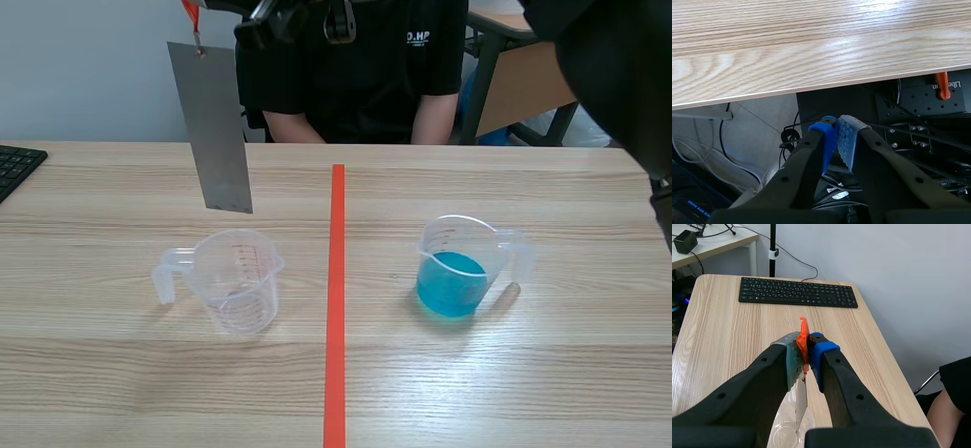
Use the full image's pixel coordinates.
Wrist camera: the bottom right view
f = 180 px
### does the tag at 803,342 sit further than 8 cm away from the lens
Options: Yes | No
Yes

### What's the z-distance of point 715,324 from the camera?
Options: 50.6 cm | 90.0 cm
50.6 cm

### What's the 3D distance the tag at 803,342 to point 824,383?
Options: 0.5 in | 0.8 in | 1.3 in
1.3 in

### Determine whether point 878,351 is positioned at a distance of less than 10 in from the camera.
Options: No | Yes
No

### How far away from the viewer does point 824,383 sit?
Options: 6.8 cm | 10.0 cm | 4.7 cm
10.0 cm

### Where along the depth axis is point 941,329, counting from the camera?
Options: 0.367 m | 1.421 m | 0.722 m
0.722 m

